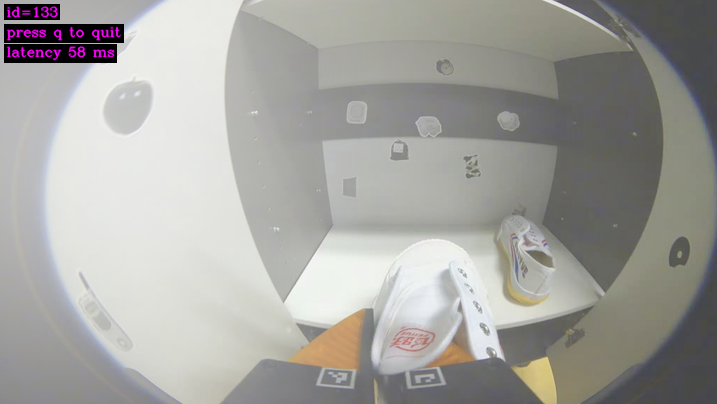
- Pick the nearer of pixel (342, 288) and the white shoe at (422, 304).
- The white shoe at (422, 304)
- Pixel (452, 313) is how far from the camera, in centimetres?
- 10.8 centimeters
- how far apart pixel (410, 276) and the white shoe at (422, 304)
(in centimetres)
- 2.9 centimeters
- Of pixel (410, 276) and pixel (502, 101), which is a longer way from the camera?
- Pixel (502, 101)
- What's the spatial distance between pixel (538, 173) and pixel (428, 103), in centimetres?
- 28.8 centimeters
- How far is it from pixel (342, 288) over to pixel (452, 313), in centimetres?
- 23.8 centimeters
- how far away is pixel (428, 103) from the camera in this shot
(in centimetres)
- 35.5 centimeters
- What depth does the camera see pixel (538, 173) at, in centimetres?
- 36.3 centimeters
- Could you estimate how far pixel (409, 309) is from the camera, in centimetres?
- 12.0 centimeters
